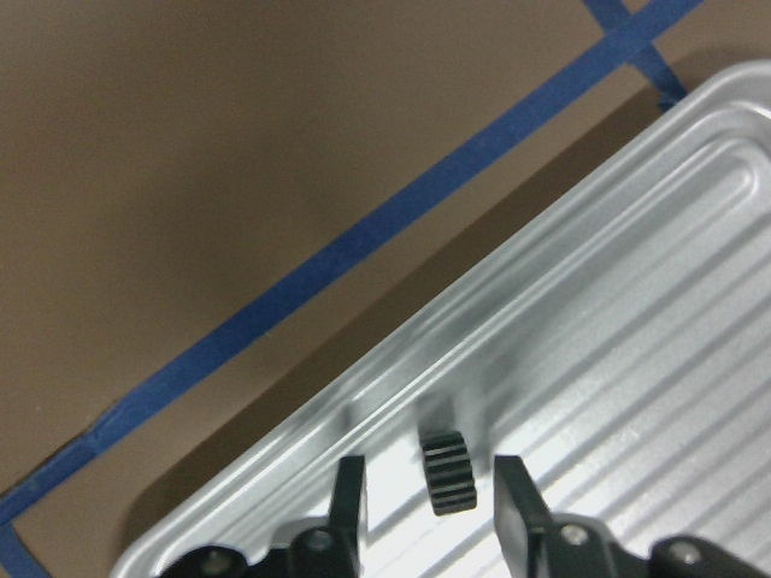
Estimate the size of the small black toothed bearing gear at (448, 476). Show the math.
Real size ≈ 2.1 cm
Endpoints: (440, 433), (456, 511)
Size in the image = √((456 − 440)² + (511 − 433)²) = 80 px
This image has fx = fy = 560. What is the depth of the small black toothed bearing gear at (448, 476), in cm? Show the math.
Distance from the camera = focal length × real size ÷ size in the image = 560 × 2.1 ÷ 80 = 14.7 cm
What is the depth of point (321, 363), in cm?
17.0
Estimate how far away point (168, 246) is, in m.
0.17
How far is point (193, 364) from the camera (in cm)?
16.9
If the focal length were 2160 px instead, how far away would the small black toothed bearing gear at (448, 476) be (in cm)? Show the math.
Distance from the camera = focal length × real size ÷ size in the image = 2160 × 2.1 ÷ 80 = 56.7 cm
